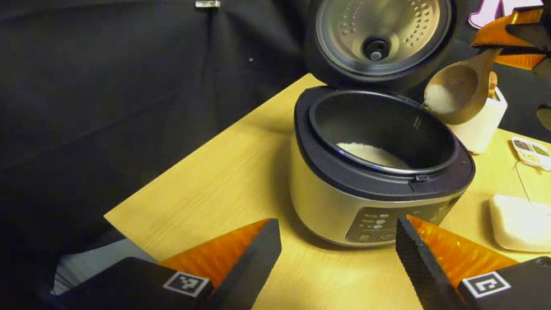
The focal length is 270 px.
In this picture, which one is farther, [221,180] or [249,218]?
[221,180]

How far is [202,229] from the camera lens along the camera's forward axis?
326 millimetres

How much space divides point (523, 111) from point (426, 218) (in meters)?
0.775

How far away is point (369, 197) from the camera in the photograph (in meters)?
0.227

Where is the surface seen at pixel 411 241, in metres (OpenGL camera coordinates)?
(0.064, -0.053, -0.115)

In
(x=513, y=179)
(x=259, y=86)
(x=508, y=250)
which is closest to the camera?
(x=508, y=250)

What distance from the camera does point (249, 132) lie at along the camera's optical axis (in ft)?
1.700

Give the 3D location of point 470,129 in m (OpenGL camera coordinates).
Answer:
(0.433, 0.047, -0.471)

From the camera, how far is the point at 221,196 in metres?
0.378

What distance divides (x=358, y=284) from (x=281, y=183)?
0.208 m

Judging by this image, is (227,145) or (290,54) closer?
(227,145)

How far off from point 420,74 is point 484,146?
12.74 inches

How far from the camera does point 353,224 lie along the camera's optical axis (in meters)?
0.255

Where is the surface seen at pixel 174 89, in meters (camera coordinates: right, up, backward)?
(-0.354, 0.229, -0.828)

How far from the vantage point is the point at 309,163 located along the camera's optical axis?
0.260 meters

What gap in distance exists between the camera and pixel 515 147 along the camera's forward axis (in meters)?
0.503

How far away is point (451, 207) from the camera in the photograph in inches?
9.90

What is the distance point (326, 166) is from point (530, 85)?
0.854 meters

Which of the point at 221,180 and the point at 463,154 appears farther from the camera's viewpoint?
the point at 221,180

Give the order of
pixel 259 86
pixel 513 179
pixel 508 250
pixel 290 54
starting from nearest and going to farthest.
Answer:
pixel 508 250 → pixel 513 179 → pixel 290 54 → pixel 259 86

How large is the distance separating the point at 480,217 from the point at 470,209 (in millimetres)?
26

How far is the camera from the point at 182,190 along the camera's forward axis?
377 mm

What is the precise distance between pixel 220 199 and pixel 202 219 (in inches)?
1.86
